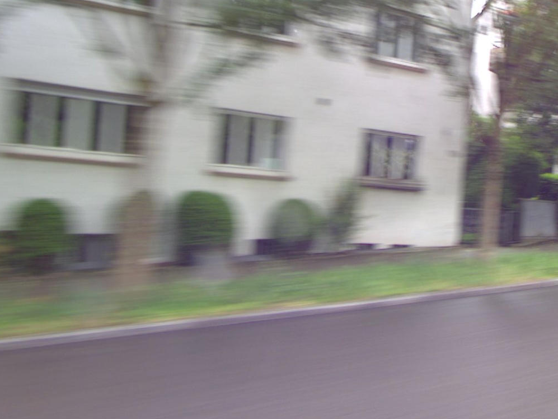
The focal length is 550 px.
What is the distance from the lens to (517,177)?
16044mm

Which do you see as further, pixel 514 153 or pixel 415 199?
pixel 514 153

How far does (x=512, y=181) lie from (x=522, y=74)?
499cm

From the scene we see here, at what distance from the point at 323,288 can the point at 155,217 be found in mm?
4372

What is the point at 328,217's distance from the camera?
12970 mm

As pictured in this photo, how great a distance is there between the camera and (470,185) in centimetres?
1665

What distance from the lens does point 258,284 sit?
8.61m

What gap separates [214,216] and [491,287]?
553 centimetres

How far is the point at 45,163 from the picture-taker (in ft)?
37.0

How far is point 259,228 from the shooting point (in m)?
12.6

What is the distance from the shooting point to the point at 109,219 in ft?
37.0

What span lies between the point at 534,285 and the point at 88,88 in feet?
30.0

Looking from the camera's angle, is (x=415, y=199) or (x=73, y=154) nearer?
(x=73, y=154)

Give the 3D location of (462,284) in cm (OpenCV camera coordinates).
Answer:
(300, 120, 875)

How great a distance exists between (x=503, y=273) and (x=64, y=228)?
7853 millimetres

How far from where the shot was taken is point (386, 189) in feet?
44.5

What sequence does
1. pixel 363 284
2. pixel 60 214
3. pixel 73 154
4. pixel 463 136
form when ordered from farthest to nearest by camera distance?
pixel 463 136
pixel 73 154
pixel 60 214
pixel 363 284

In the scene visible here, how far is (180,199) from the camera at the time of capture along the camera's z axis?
1139 centimetres

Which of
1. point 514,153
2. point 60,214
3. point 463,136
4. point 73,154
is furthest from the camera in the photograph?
point 463,136

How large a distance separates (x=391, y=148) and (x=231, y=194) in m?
4.15

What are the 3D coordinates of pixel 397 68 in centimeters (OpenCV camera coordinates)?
(295, -340, 1344)

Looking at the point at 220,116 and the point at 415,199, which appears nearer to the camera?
the point at 415,199

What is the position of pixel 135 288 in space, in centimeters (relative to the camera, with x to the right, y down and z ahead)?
(-185, 99, 776)
